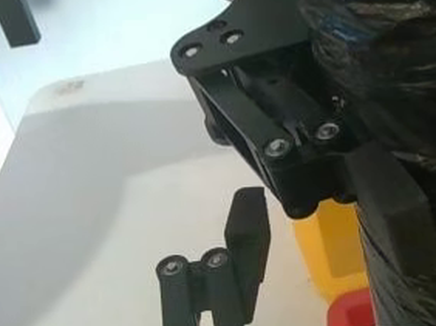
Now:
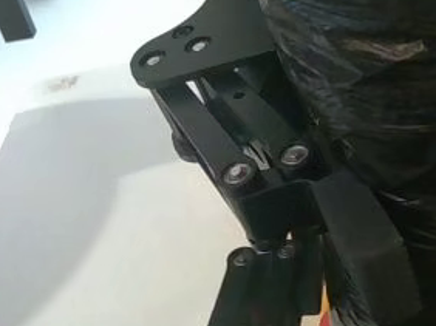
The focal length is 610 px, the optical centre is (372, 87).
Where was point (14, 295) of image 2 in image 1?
[26, 293]
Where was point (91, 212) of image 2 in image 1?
[100, 212]
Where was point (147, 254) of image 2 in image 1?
[156, 252]
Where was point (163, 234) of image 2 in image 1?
[170, 232]
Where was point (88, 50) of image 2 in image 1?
[93, 57]
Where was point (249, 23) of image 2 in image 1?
[271, 14]
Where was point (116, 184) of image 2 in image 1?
[124, 185]
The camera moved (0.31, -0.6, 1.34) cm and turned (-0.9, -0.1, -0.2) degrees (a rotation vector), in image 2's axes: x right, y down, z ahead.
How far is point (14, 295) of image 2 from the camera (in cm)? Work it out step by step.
Same point in image 1: (26, 293)
Lens distortion: too large to triangulate
Depth ≈ 43.0 cm
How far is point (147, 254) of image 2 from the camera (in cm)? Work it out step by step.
Same point in image 1: (156, 252)
Lens distortion: small
Corrected for the turn = (156, 252) rotated by (0.9, 0.1, 0.2) degrees = (158, 241)
Disparity in y = 241 − 254 = -13 px
Pixels from centre = 241 − 87 = 154 px
Depth = (focal length × move down − pixels from centre × move ahead) / disparity = (610 × (-0.6) − 154 × 1.34) / (-13) = (-366 − 206.36) / (-13) = -572.36 / (-13) = 44.0 cm
